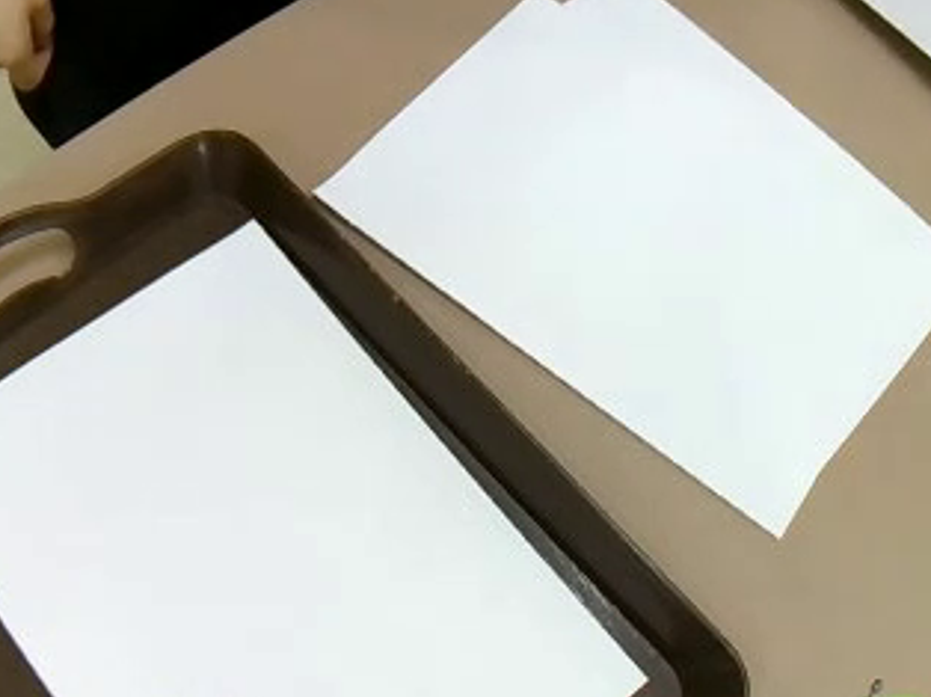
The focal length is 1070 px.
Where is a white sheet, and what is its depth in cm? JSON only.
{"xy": [600, 182], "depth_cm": 58.1}
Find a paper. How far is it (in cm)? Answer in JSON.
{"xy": [197, 508], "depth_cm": 46.4}
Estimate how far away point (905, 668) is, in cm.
50.9
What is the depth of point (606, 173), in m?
0.585
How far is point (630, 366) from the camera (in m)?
0.542
